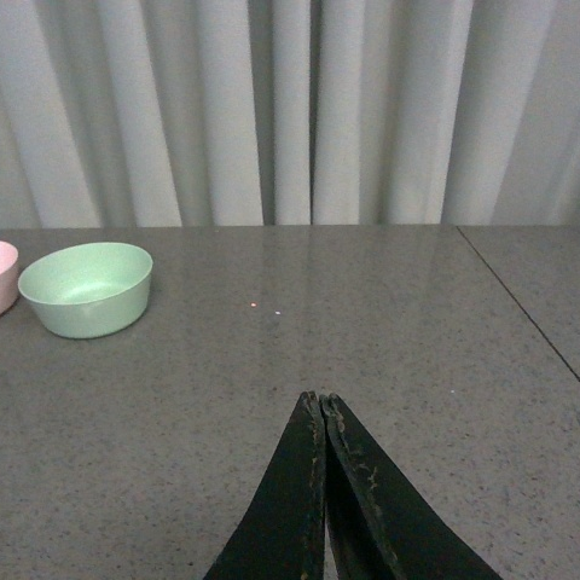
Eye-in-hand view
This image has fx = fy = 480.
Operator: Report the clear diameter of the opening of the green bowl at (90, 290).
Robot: ~115mm.
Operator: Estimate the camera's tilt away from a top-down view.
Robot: ~59°.
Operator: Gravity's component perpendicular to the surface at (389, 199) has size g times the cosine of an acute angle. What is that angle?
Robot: ~89°.
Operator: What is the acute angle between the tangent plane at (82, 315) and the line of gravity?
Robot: ~16°.
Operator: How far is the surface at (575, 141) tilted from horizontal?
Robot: ~86°.
